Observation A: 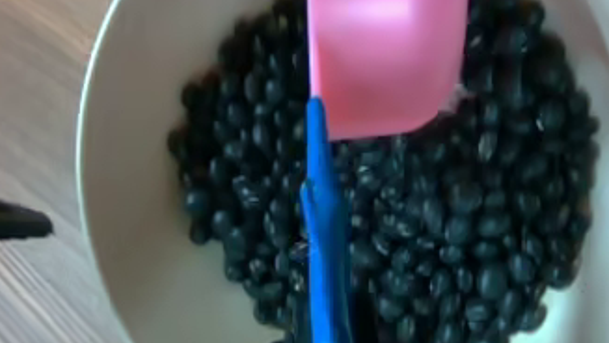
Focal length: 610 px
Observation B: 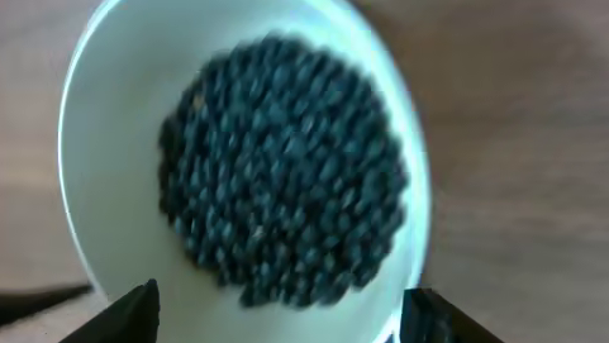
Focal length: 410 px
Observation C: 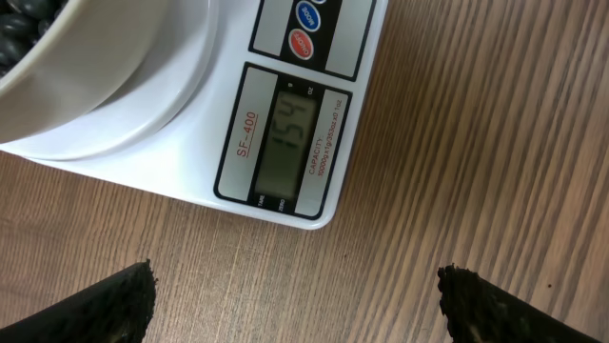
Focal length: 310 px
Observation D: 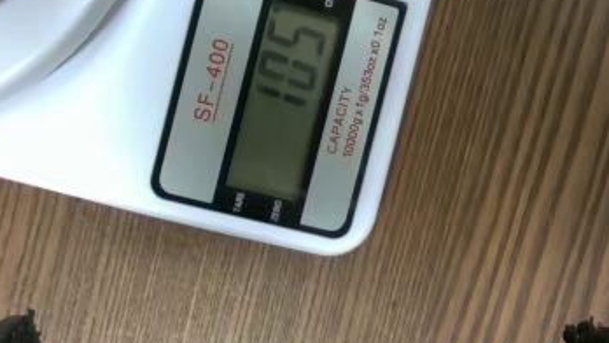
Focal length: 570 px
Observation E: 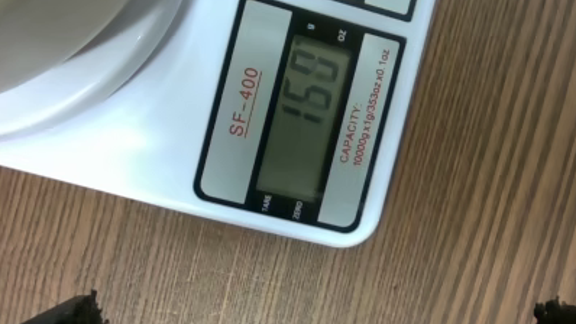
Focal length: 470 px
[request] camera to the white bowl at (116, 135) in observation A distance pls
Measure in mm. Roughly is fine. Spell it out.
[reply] two hundred two millimetres
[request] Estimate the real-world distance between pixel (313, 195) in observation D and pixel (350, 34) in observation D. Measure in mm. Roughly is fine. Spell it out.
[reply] forty-five millimetres
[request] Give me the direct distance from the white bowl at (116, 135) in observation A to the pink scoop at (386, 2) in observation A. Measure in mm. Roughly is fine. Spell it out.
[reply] one hundred ten millimetres
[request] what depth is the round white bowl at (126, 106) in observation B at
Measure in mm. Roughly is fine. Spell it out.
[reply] two hundred twelve millimetres
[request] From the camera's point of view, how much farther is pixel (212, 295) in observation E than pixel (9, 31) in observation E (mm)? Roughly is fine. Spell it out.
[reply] ninety-eight millimetres
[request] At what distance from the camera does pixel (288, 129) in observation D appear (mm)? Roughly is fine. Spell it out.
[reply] one hundred fifty-five millimetres
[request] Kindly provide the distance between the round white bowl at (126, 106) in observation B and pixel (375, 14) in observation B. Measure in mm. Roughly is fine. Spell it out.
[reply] one hundred forty millimetres
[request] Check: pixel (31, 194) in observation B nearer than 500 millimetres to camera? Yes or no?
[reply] yes
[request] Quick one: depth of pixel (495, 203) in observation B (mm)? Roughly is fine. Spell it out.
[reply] two hundred five millimetres
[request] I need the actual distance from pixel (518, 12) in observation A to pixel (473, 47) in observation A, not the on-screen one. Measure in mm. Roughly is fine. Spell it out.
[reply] seventeen millimetres
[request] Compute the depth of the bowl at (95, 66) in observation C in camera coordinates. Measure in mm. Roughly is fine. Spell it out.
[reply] eighty-five millimetres
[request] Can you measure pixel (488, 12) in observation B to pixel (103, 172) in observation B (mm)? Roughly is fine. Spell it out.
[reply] two hundred seven millimetres
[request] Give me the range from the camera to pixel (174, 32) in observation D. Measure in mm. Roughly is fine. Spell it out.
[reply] one hundred forty-nine millimetres
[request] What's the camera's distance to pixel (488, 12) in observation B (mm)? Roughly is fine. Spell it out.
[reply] one hundred ninety millimetres
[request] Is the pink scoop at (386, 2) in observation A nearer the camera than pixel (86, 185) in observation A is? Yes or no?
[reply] yes
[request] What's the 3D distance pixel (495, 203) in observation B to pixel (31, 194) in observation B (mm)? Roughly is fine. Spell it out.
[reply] four hundred three millimetres
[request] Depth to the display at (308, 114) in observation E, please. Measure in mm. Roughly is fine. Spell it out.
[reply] one hundred fifty-four millimetres
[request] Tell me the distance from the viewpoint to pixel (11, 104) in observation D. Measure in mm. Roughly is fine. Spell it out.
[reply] one hundred forty-nine millimetres
